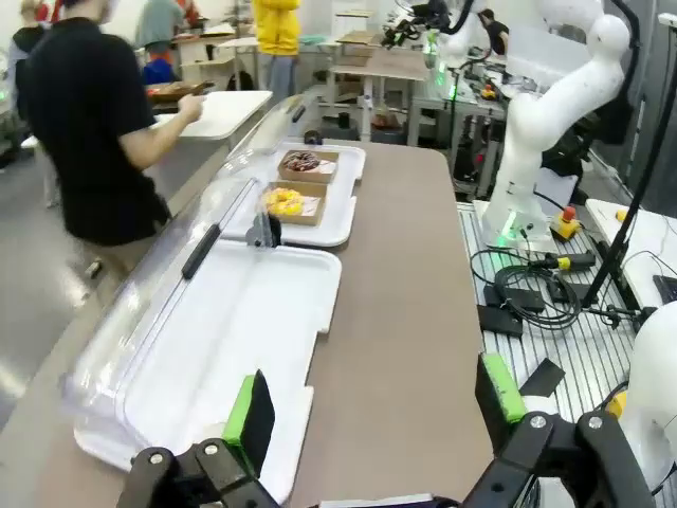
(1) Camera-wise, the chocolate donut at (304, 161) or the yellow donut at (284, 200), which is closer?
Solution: The yellow donut
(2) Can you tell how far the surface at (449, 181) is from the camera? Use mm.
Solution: 978 millimeters
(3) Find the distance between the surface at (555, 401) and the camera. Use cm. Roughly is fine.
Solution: 63 centimeters
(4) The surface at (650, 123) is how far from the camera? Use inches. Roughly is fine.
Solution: 91 inches
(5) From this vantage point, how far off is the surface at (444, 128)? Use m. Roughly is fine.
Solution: 3.06 meters
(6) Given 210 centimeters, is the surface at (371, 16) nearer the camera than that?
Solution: Nope
